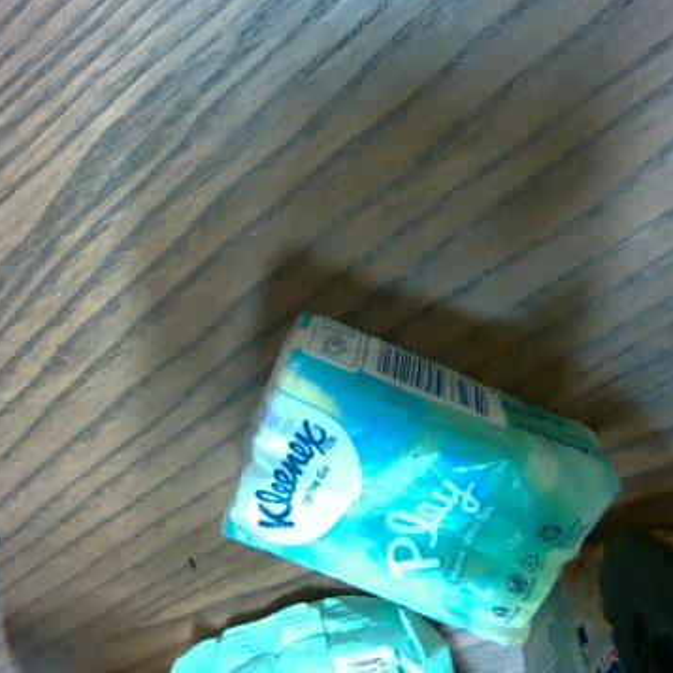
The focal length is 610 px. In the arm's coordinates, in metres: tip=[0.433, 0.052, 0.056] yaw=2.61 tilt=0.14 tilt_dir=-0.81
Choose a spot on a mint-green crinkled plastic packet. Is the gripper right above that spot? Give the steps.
Mint-green crinkled plastic packet: at (423, 487)
Spot straight below the gripper: (333, 437)
Offset right in the image ≈ 0.019 m
Offset up in the image ≈ -0.010 m
Image right, in the arm's axes = (cos(yaw), sin(yaw)) = (cos(2.61), sin(2.61)) = (-0.862, 0.507)
Image up, in the arm's axes = (-sin(yaw), cos(yaw)) = (-0.507, -0.862)
Move = offset right × image right + offset up × image up = 0.019 × (-0.862, 0.507) + (-0.010) × (-0.507, -0.862) = (-0.011, 0.018) m
Target = tip + move = (0.433, 0.052) + (-0.011, 0.018) = (0.422, 0.070) m
Length of the move = √((-0.011)² + 0.018²) = 0.021 m
Lined up (within 0.02 m)? 0.021 ≥ 0.02, so no
